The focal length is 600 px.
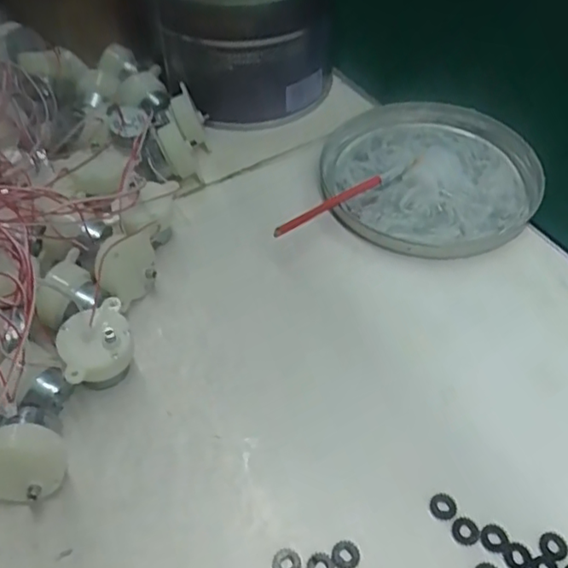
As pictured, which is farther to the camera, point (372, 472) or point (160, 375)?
point (160, 375)

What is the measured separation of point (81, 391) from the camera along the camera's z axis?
0.278 meters

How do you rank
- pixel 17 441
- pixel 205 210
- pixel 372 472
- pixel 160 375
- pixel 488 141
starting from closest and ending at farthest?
pixel 17 441
pixel 372 472
pixel 160 375
pixel 205 210
pixel 488 141

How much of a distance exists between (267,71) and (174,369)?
207 mm

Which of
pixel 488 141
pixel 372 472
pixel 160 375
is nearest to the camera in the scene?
pixel 372 472

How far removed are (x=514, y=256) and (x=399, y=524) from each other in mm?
165

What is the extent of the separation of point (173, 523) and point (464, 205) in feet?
0.792

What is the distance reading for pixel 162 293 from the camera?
31.7 cm

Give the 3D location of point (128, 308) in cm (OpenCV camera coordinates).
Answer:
(-7.8, 1.2, 30.4)

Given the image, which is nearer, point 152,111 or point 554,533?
point 554,533

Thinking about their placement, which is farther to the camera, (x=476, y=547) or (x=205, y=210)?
(x=205, y=210)

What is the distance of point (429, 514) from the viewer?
24.2 centimetres

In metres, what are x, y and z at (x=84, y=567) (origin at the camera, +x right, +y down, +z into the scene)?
(-0.076, 0.108, 0.231)

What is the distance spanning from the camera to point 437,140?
0.403 meters

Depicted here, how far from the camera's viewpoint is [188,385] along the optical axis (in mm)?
279

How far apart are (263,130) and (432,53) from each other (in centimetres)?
23.8

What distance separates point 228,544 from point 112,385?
92mm

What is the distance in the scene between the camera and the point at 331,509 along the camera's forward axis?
0.243m

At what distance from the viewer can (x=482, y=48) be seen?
59.1cm

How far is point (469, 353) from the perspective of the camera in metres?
0.287

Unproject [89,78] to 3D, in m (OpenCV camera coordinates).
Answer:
(-0.132, -0.139, 0.407)

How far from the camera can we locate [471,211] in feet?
1.173

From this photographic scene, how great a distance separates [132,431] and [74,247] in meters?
0.094
